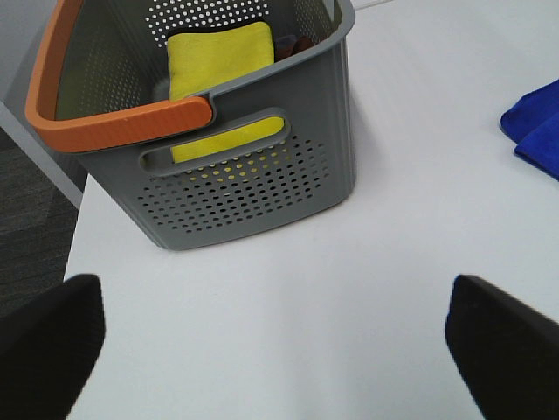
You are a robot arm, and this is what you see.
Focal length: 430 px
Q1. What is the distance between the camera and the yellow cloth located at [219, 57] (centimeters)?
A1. ~54.7 cm

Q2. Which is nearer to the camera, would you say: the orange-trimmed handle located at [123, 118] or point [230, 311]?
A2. the orange-trimmed handle located at [123, 118]

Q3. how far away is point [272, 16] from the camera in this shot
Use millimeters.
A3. ~580 mm

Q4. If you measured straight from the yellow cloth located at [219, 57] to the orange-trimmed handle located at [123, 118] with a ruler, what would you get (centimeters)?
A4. ~29.2 cm

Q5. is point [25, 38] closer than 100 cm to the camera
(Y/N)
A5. Y

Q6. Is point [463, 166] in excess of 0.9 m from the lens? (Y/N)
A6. N

